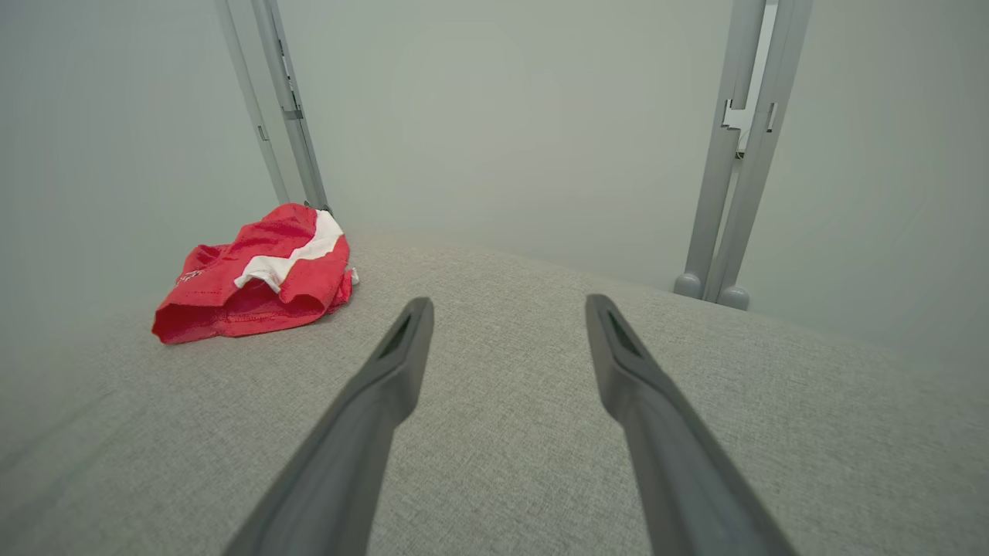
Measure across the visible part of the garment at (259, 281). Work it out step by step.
Actual span ≈ 21.7 cm
Edges: (153, 332), (346, 240)
Apparent span = √((346 - 153)² + (332 - 240)²) = 214 px
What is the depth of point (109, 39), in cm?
67.5
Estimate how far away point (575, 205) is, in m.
0.691
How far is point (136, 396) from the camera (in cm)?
26.0
